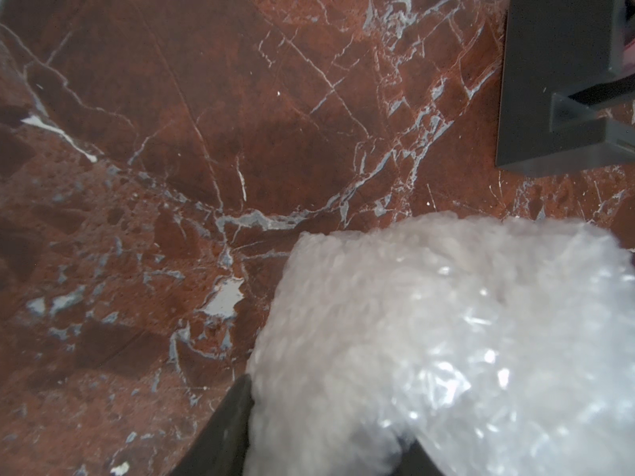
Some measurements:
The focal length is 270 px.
Operator: Can you tell how far pixel (x=547, y=278) is from the camera? No need to be exact.
Robot: 7 centimetres
Operator: Q: distance between pixel (x=547, y=278) and pixel (x=77, y=309)? No need to be exact.
Robot: 16 centimetres
Operator: How much is the distance from pixel (x=161, y=329) to pixel (x=86, y=177)? No need to be exact.
Robot: 7 centimetres
Operator: Nearer to camera: pixel (x=404, y=20), or pixel (x=86, y=177)?
Robot: pixel (x=86, y=177)
Operator: What's the depth of pixel (x=161, y=329) in this frame? No need to be exact.
Robot: 12 centimetres
Operator: camera to pixel (x=77, y=309) distance pls
No need to be exact.
Robot: 11 centimetres
Operator: How far off is pixel (x=184, y=357) from whoever took this picture? No need to be exact.
Robot: 12 centimetres
